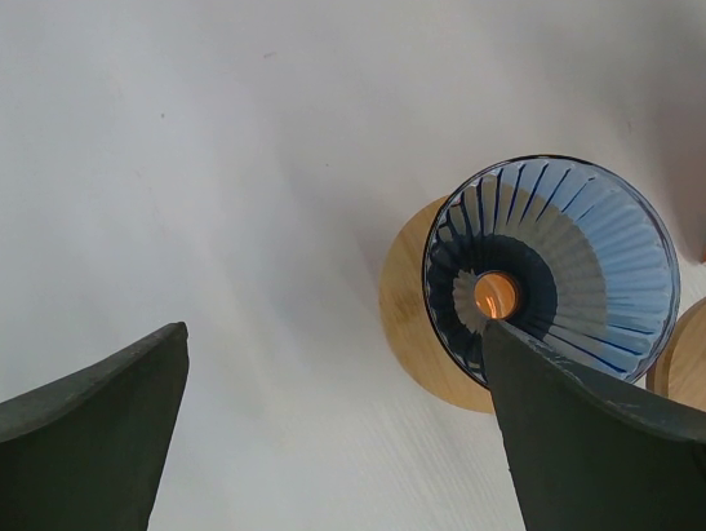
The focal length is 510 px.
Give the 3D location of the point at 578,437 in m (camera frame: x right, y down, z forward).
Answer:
(0.041, 0.031, 0.092)

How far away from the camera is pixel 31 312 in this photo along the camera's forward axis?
16.18 inches

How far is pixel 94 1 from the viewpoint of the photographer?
45.6 centimetres

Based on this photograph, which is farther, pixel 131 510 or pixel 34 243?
pixel 34 243

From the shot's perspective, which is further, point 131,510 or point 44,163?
point 44,163

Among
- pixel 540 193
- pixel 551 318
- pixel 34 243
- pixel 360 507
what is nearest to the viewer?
pixel 540 193

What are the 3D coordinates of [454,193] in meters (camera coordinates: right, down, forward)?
(0.039, -0.028, 0.194)

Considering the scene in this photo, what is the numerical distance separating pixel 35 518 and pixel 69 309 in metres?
0.39

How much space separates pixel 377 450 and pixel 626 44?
405 millimetres

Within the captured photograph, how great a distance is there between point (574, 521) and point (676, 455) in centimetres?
3.7

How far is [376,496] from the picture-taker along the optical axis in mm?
386

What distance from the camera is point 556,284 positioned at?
26.1cm

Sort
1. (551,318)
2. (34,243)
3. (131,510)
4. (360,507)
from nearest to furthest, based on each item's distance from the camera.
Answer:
1. (131,510)
2. (551,318)
3. (360,507)
4. (34,243)

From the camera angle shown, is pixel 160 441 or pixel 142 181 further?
pixel 142 181

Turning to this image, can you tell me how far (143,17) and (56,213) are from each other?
0.19 metres

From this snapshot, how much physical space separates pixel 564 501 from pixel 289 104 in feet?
1.31

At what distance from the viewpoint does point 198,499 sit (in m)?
0.39

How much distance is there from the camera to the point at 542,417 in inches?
4.26

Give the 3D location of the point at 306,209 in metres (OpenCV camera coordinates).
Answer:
(-0.039, -0.046, 0.424)

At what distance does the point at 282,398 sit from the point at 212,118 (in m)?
0.25

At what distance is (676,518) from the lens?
6.6 cm

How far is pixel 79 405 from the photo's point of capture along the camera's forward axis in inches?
3.42

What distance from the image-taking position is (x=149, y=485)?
0.12m
